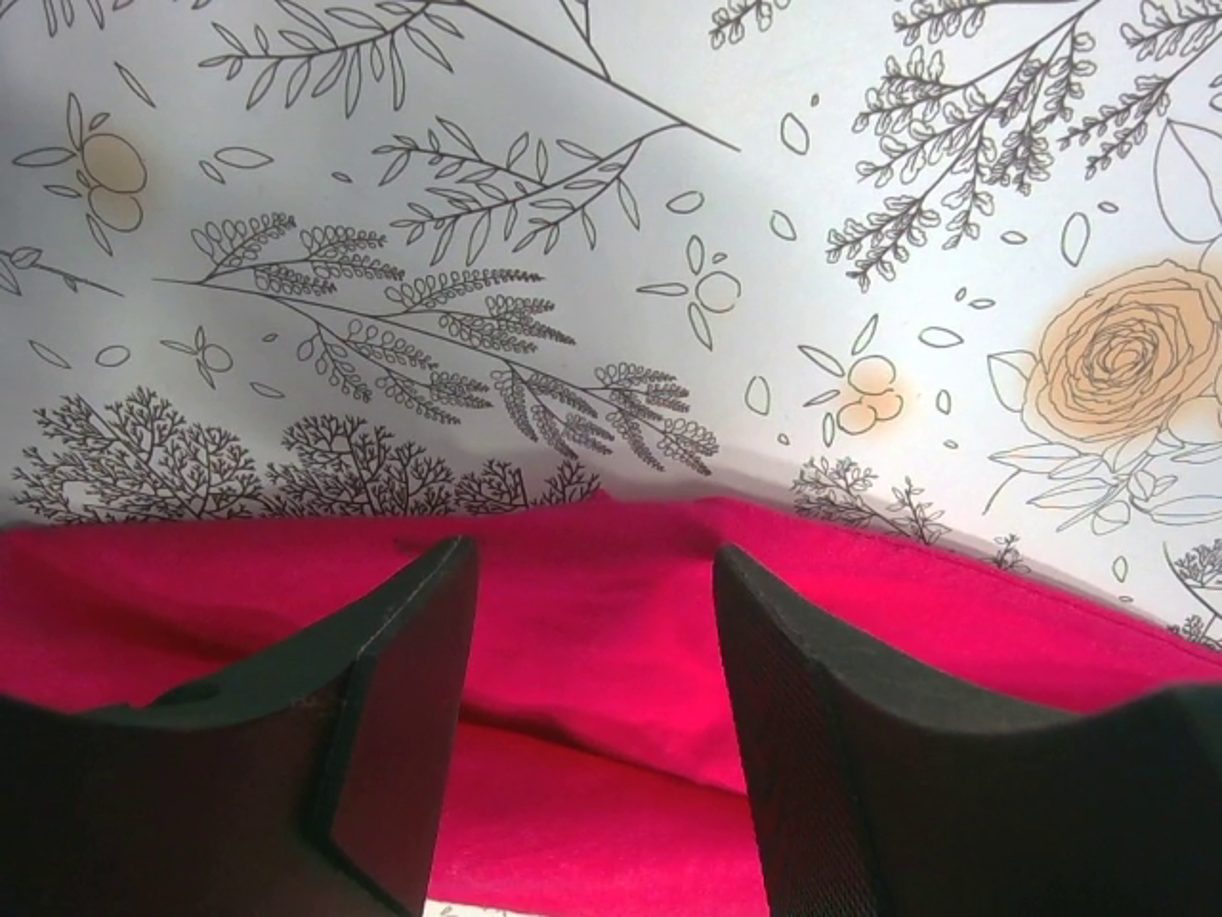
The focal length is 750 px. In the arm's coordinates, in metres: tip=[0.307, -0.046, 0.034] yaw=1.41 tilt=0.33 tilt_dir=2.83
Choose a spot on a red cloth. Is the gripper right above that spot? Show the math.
Red cloth: pixel (191, 612)
Going straight down, the gripper lands at: (586, 517)
Gap right in the picture ≈ -0.089 m
Gap up in the picture ≈ -0.021 m
Picture right, in the arm's axes = (cos(yaw), sin(yaw)) = (cos(1.41), sin(1.41)) = (0.160, 0.987)
Picture up, in the arm's axes = (-sin(yaw), cos(yaw)) = (-0.987, 0.160)
Move = gap right · picture right + gap up · picture up = -0.089 · (0.160, 0.987) + (-0.021) · (-0.987, 0.160) = (0.006, -0.091) m
New position = tip + move = (0.307, -0.046) + (0.006, -0.091) = (0.313, -0.137) m
Distance to move = √(0.006² + (-0.091)²) = 0.091 m
Lined up (within 0.02 m)? 0.091 ≥ 0.02, so no
